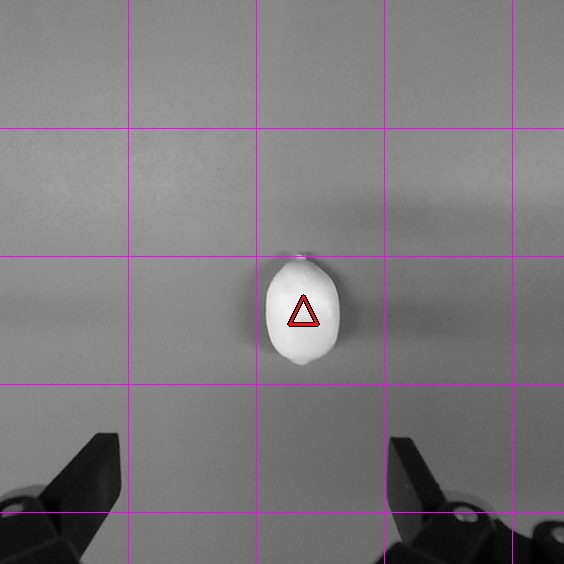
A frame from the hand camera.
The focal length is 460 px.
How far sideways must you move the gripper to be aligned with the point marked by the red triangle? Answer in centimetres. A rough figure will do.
Something like 3 centimeters to the right.
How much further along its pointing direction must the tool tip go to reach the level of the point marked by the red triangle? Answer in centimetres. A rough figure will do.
Roughly 20 centimeters.
